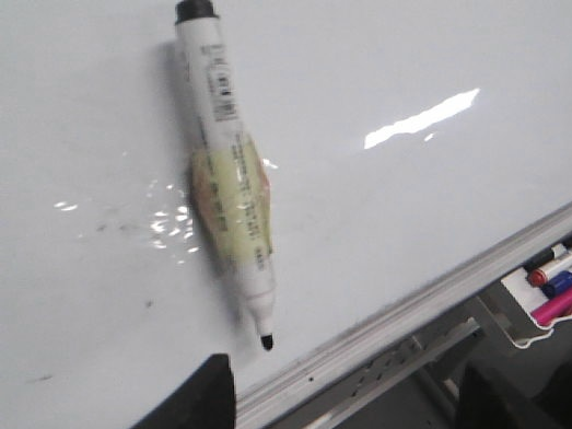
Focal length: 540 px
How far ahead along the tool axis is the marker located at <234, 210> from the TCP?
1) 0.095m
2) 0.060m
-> 1)
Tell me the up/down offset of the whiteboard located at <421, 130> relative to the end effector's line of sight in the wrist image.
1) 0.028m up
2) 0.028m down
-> 1)
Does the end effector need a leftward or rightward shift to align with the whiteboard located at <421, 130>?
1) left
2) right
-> 2)
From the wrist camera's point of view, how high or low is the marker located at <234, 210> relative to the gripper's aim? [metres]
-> 0.012m up
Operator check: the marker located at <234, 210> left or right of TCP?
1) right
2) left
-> 2)
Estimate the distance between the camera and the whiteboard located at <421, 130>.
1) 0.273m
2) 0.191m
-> 1)
